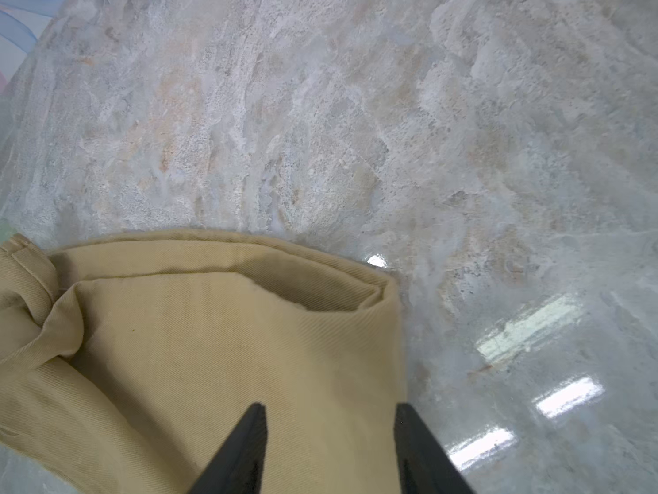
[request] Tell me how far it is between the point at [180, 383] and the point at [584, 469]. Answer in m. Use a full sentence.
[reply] A straight line from the point at [180, 383] to the point at [584, 469] would be 0.279 m long.
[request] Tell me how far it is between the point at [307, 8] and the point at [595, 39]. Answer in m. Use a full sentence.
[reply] A straight line from the point at [307, 8] to the point at [595, 39] would be 0.207 m long.
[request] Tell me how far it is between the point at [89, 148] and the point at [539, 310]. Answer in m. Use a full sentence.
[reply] A straight line from the point at [89, 148] to the point at [539, 310] would be 0.449 m long.
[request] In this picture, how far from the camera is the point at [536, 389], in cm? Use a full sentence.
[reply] In this image, the depth of the point at [536, 389] is roughly 17.3 cm.
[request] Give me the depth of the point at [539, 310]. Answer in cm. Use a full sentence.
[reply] The point at [539, 310] lies at roughly 17.5 cm from the camera.
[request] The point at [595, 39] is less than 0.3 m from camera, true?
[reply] Yes.
